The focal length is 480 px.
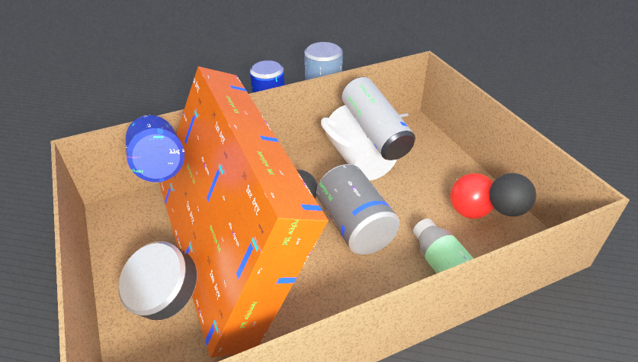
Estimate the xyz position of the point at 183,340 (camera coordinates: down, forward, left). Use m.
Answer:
(0.183, 0.546, 0.155)

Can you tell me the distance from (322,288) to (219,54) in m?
0.667

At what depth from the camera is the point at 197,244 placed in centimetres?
56.1

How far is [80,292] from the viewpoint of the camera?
526mm

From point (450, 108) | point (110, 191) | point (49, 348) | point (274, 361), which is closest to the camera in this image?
point (274, 361)

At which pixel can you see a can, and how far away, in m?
[157, 281], 0.527 m

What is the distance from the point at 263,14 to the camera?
1225mm

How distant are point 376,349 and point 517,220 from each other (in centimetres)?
30.6

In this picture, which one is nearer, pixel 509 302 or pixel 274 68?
pixel 509 302

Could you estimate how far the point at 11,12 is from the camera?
1.254m

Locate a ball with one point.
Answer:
(512, 195)

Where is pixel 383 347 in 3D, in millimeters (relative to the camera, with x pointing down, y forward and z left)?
(179, 512, -69)

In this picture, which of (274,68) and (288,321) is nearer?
(288,321)

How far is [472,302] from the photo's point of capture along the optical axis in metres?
0.537

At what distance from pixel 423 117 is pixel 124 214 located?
0.531 metres

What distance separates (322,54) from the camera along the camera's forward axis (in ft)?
2.636

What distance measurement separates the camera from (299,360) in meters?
0.453

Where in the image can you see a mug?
(354, 143)

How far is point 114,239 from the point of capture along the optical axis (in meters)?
0.661

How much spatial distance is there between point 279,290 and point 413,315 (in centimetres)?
14.1
